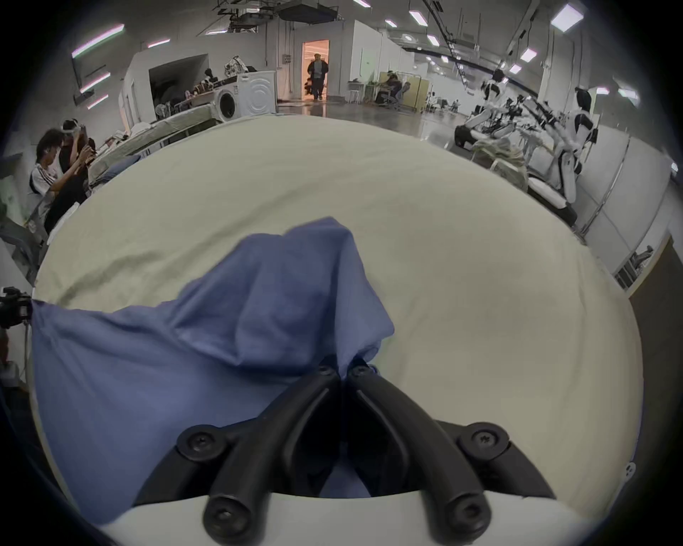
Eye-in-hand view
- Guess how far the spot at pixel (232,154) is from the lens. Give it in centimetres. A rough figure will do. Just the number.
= 35
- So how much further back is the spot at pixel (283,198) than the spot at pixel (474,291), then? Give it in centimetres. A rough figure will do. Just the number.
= 7
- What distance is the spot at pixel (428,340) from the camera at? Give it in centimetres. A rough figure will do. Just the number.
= 14
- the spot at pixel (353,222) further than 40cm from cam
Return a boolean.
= False
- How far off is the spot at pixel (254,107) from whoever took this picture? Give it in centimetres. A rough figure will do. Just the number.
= 171
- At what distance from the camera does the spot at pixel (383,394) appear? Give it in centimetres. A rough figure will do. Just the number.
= 7
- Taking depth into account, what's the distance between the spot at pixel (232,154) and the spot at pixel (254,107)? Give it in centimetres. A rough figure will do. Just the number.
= 232
